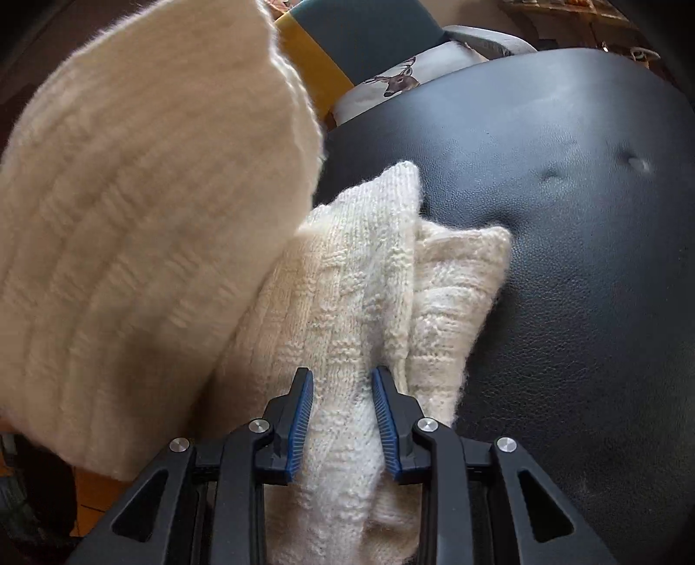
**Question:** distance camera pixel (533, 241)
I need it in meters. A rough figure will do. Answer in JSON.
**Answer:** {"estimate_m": 0.11}

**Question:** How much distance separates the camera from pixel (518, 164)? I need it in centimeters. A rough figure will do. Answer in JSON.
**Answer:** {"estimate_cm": 14}

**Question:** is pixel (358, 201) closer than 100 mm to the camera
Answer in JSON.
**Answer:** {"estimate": false}

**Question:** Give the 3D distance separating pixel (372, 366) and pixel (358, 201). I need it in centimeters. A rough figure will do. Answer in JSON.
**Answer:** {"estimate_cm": 10}

